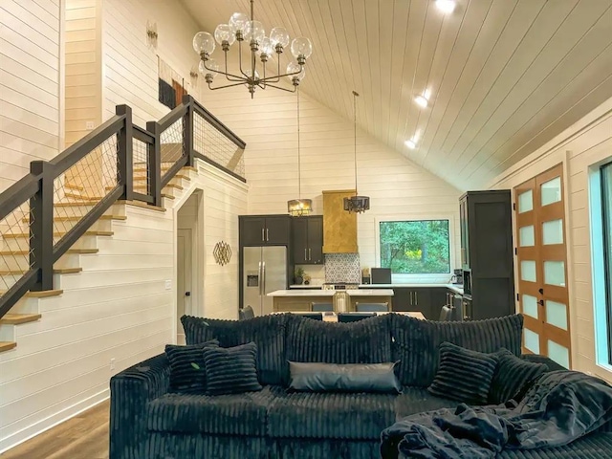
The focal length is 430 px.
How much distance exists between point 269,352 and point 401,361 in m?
0.99

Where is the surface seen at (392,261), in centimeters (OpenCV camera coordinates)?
(176, 65, 864)

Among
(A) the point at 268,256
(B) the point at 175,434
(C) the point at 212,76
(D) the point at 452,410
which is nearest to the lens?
(D) the point at 452,410

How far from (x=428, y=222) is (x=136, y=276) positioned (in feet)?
19.2

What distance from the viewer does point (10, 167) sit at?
4465mm

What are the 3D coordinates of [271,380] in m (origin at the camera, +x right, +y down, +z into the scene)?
(-0.26, 1.13, 3.20)

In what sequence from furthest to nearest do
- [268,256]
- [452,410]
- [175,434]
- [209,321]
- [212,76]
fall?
[268,256], [212,76], [209,321], [175,434], [452,410]

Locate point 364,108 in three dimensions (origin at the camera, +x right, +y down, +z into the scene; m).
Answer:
(0.99, -2.03, 7.14)

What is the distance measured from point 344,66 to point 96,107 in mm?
3480

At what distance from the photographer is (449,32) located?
11.0ft

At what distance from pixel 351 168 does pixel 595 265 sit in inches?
231

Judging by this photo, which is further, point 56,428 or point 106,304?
point 106,304

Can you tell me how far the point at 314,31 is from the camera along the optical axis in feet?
17.3

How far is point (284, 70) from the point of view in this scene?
9.11 metres

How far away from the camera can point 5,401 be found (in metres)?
3.15

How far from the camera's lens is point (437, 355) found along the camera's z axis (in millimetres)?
3080

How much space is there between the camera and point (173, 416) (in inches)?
107

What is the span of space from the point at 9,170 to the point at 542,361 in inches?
204

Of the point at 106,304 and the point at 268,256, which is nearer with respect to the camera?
the point at 106,304

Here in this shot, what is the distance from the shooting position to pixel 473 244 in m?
5.77

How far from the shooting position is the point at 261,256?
27.2 feet

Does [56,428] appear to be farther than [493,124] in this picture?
No

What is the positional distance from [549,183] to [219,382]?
3.66 meters
